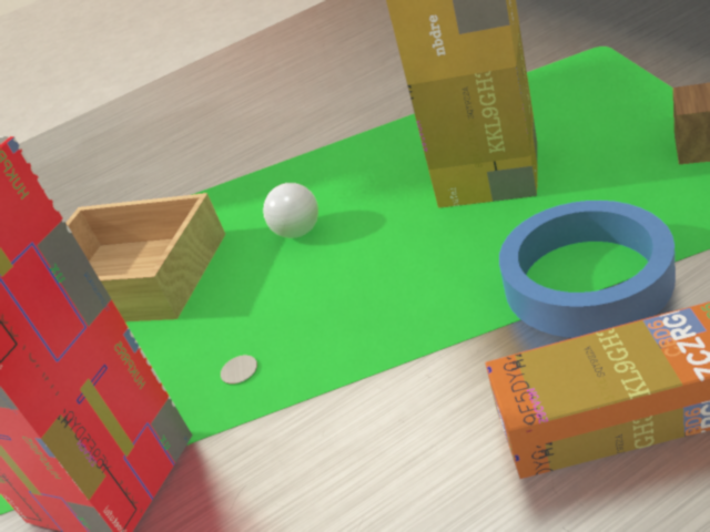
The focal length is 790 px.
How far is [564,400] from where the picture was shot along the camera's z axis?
363mm

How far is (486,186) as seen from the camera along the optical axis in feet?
1.832

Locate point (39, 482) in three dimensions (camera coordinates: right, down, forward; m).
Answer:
(-0.158, 0.109, 0.397)

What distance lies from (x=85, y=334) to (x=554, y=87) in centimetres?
45.7

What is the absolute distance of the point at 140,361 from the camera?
420 millimetres

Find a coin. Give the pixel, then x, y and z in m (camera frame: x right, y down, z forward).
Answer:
[239,370], at (-0.072, 0.065, 0.494)

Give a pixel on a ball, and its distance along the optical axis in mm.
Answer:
(291, 211), 571 mm

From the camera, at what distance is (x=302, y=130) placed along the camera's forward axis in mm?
742

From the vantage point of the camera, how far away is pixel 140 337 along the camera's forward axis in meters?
0.553

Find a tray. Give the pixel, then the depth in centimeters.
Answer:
[141,247], 64.3 centimeters

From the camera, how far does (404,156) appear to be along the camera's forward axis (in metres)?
0.650

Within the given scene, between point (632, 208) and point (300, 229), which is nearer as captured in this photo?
point (632, 208)

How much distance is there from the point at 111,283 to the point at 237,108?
1.083 feet

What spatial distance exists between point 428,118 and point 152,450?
275mm

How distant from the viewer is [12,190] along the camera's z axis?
344 millimetres

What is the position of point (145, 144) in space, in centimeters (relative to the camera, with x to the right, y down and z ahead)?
(-21.5, -12.5, 81.4)

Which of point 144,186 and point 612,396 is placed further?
point 144,186

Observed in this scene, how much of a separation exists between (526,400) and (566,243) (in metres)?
0.166

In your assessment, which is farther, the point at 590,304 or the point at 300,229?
the point at 300,229

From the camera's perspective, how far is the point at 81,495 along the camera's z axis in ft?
1.274
